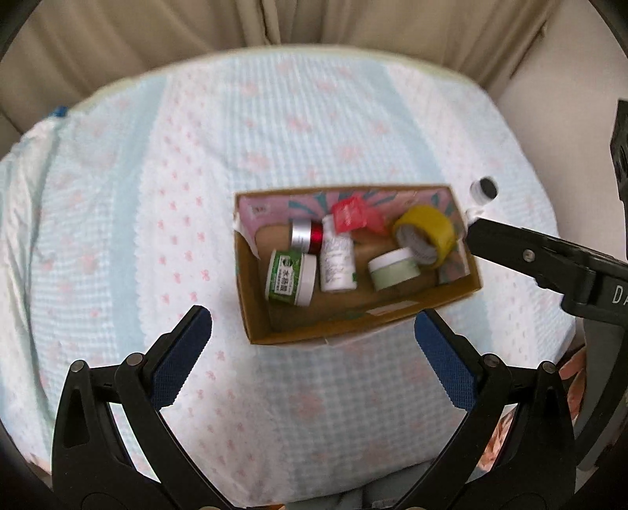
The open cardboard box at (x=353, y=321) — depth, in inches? 10.8 inches
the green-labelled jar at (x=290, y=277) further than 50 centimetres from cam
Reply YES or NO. NO
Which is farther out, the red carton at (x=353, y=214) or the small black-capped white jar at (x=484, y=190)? the small black-capped white jar
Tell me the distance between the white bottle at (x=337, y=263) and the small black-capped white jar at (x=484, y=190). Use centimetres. 39.2 centimetres
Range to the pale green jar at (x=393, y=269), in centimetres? 32.1 centimetres
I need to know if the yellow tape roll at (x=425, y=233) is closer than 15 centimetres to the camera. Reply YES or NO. NO
